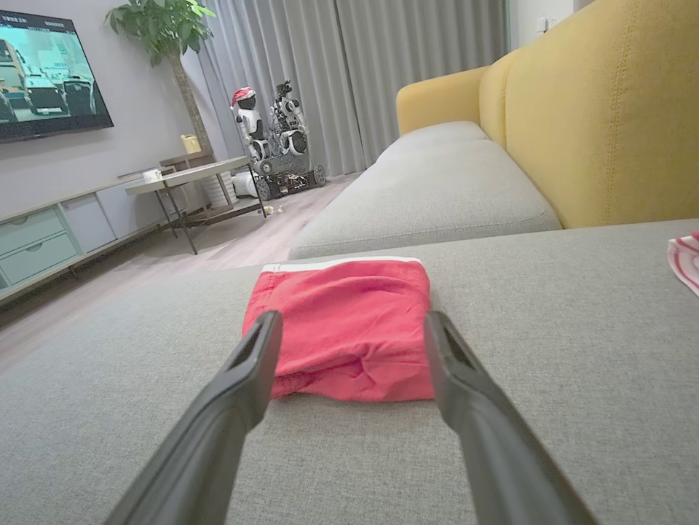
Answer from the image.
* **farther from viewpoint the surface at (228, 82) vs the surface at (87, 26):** the surface at (228, 82)
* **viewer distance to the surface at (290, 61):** 368 cm
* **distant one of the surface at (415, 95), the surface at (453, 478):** the surface at (415, 95)
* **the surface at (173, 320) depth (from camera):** 45 cm
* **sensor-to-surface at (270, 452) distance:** 23 cm
